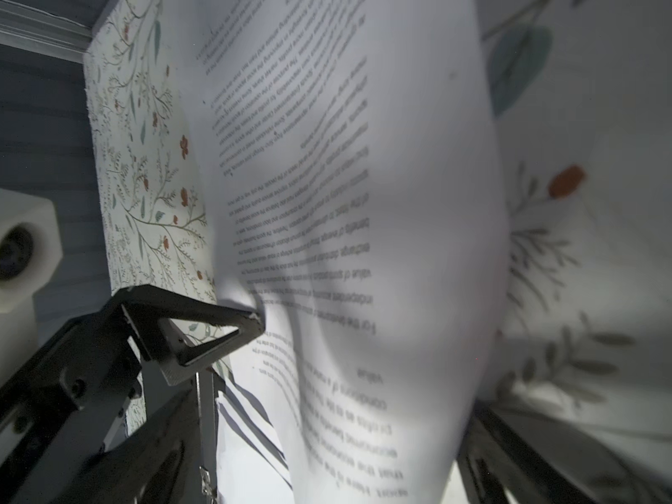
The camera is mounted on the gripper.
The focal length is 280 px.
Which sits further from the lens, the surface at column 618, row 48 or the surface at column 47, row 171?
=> surface at column 47, row 171
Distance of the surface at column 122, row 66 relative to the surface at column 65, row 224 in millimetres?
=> 362
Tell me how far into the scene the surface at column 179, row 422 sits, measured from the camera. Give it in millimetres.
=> 83
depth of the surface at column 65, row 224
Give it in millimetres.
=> 505
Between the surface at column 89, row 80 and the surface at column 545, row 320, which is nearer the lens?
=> surface at column 545, row 320
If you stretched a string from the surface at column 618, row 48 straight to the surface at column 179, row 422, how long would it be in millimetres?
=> 143
